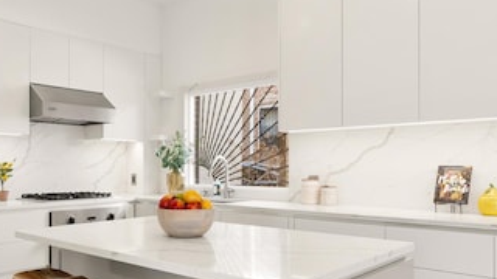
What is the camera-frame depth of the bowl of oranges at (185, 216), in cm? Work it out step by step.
Edges: (156, 213), (213, 213)
Actual size parallel to the image plane: about 22.1 cm
Size in pixels = 213 - 156 = 57 px
Focal length: about 480 px
Distance = focal length * actual size / size in pixels = 480 * 22.1 / 57 = 186.1 cm
